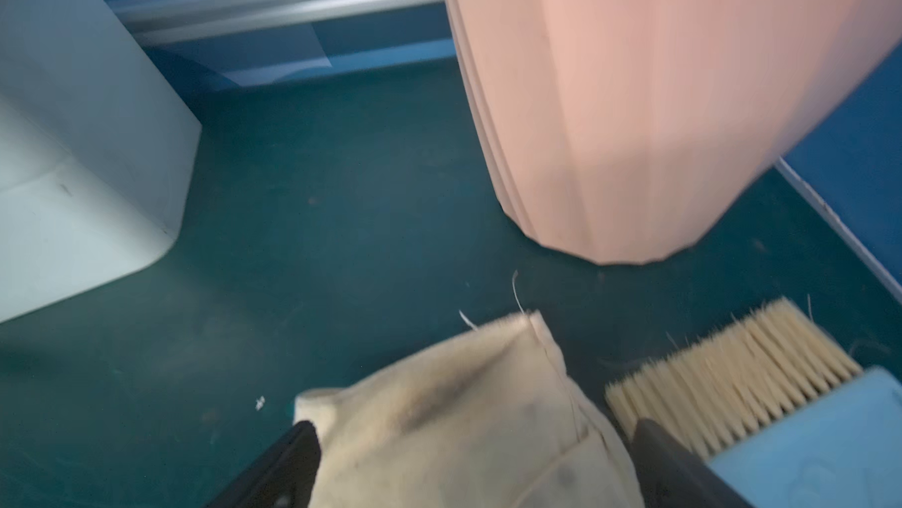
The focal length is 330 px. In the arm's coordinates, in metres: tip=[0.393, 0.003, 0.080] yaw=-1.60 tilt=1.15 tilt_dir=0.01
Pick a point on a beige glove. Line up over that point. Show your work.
Beige glove: at (447, 440)
Where the gripper would land: (485, 485)
Gap right in the image ≈ -0.017 m
Gap up in the image ≈ 0.016 m
Image right, in the arm's axes = (cos(yaw), sin(yaw)) = (cos(-1.60), sin(-1.60)) = (-0.029, -1.000)
Image up, in the arm's axes = (-sin(yaw), cos(yaw)) = (1.000, -0.029)
Move = gap right × image right + gap up × image up = -0.017 × (-0.029, -1.000) + 0.016 × (1.000, -0.029) = (0.016, 0.017) m
Goal = tip + move = (0.393, 0.003) + (0.016, 0.017) = (0.409, 0.020) m
Distance to move = √(0.016² + 0.017²) = 0.023 m
Lined up already (within 0.02 m)? 0.023 ≥ 0.02, so no
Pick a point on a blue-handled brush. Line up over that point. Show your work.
Blue-handled brush: at (741, 367)
Where the gripper would land: (485, 485)
Gap right in the image ≈ 0.128 m
Gap up in the image ≈ 0.047 m
Image right, in the arm's axes = (cos(yaw), sin(yaw)) = (cos(-1.60), sin(-1.60)) = (-0.029, -1.000)
Image up, in the arm's axes = (-sin(yaw), cos(yaw)) = (1.000, -0.029)
Move = gap right × image right + gap up × image up = 0.128 × (-0.029, -1.000) + 0.047 × (1.000, -0.029) = (0.043, -0.129) m
Goal = tip + move = (0.393, 0.003) + (0.043, -0.129) = (0.436, -0.126) m
Distance to move = √(0.043² + (-0.129)²) = 0.136 m
Lined up already (within 0.02 m)? 0.136 ≥ 0.02, so no
